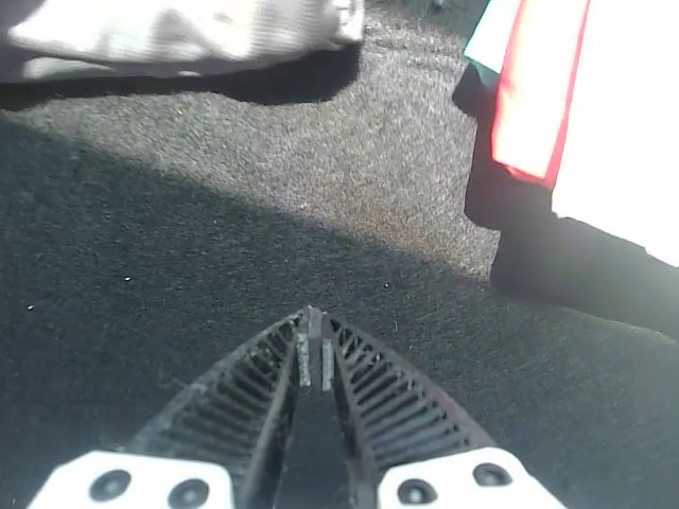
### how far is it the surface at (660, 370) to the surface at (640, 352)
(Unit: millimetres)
17 millimetres.

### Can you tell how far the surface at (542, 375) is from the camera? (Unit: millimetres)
243 millimetres.

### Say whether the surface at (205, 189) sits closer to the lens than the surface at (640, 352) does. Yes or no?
Yes.

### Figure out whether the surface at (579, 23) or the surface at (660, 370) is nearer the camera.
The surface at (579, 23).

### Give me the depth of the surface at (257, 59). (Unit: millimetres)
199 millimetres.

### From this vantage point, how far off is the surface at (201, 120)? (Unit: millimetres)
201 millimetres.

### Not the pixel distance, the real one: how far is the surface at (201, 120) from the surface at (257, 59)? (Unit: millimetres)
34 millimetres.

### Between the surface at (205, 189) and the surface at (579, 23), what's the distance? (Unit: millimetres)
152 millimetres.

